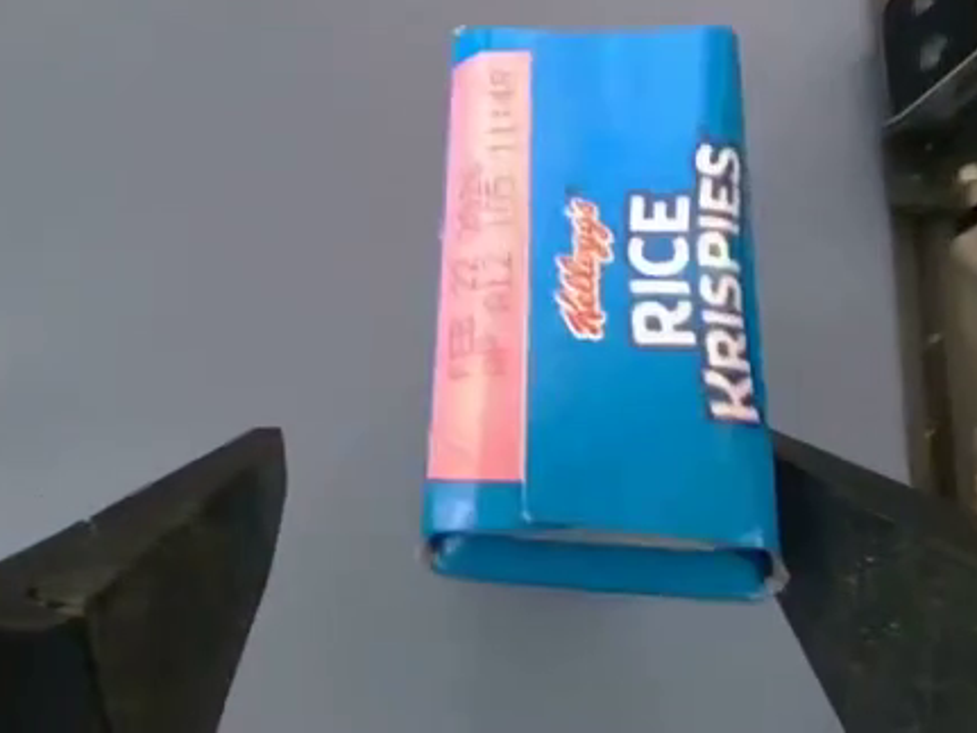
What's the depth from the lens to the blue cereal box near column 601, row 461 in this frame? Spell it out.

three inches

